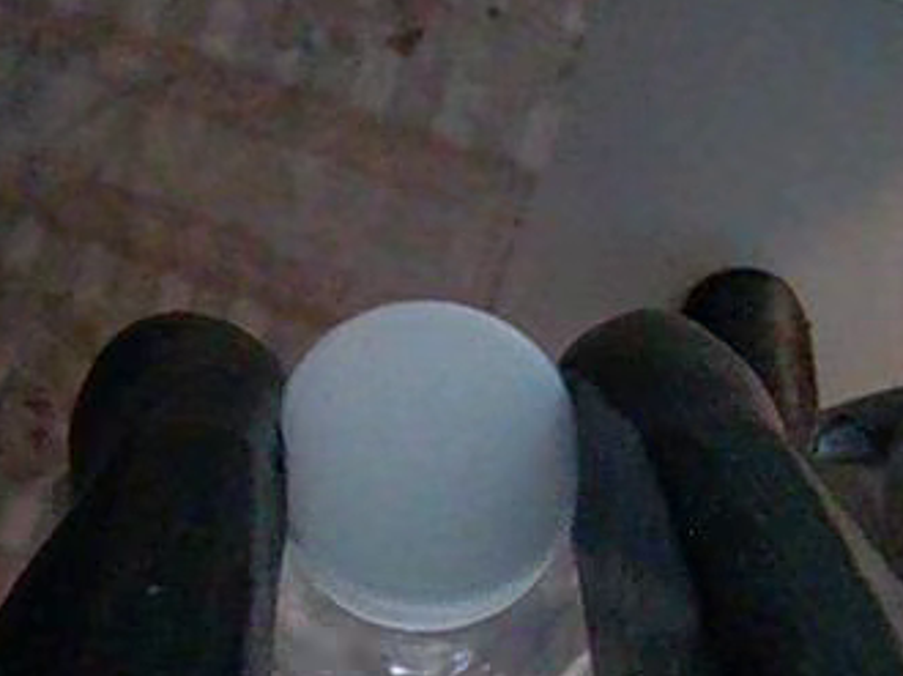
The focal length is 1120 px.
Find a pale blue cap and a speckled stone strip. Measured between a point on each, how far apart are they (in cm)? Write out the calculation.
Pale blue cap: pixel (433, 458), depth: about 9.5 cm
Speckled stone strip: pixel (203, 239), depth: about 71.0 cm
Difference in the image plane: about 11.5 cm
Depth difference = 71.0 - 9.5 = 61.5 cm
Straight-line distance = sqrt(difference in the image plane^2 + depth difference^2) = sqrt(11.5^2 + 61.5^2) = 62.6 cm
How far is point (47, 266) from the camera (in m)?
0.737
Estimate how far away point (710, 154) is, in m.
0.634
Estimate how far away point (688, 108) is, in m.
0.636
